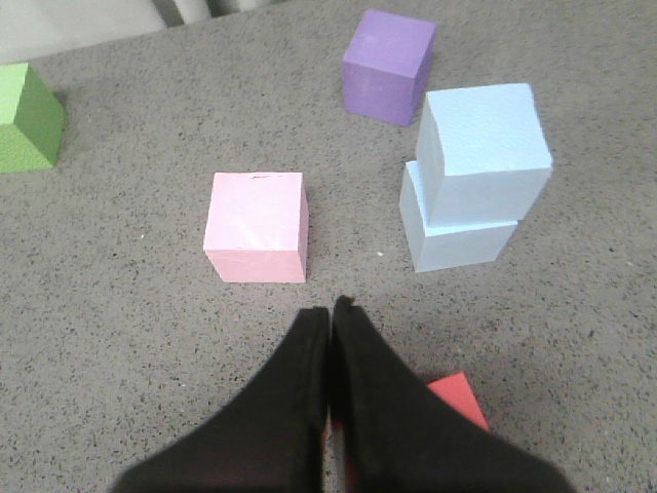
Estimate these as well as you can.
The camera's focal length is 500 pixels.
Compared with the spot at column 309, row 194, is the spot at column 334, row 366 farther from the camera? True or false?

false

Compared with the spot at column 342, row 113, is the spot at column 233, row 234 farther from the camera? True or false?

false

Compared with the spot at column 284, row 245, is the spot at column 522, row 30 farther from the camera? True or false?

true

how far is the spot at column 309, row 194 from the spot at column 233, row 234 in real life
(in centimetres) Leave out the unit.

9.9

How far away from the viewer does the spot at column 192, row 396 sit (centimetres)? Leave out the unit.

34.0

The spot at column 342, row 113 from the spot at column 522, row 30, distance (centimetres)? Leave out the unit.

19.6

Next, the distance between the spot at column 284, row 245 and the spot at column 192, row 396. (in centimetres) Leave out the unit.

12.1

